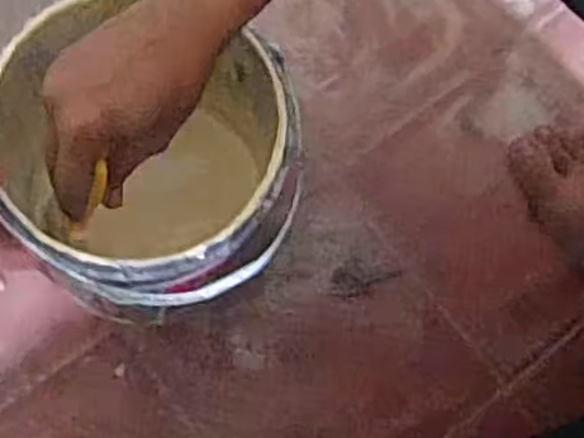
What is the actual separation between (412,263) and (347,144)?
4.16 inches

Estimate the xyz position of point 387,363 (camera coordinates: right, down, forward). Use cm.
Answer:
(6.6, 10.3, 62.7)

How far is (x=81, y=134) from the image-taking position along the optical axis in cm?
41.8

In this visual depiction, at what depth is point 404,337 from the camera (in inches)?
24.91

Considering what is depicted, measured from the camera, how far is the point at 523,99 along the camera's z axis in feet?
2.29

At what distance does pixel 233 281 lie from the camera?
446 mm

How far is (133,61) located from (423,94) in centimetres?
34.1

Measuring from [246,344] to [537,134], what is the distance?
0.28 m

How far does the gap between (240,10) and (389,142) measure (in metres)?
0.29

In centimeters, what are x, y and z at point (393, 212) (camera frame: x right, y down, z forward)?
(7.7, -0.7, 66.2)

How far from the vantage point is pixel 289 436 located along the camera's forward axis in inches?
24.09

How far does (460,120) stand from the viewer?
2.261ft

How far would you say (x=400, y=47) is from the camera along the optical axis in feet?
2.31

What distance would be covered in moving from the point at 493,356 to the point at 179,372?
22.4 centimetres

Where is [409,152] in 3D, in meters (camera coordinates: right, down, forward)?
(0.092, -0.054, 0.678)

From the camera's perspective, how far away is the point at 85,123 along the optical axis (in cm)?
41.1

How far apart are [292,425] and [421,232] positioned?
0.572 feet

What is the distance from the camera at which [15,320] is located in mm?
608
